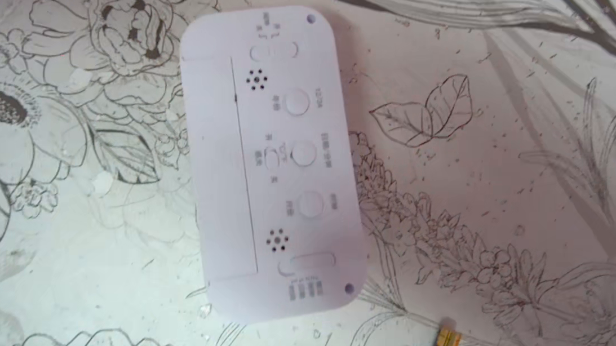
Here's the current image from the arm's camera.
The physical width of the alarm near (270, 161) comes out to 3 inches.
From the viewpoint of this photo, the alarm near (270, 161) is 7 inches away.
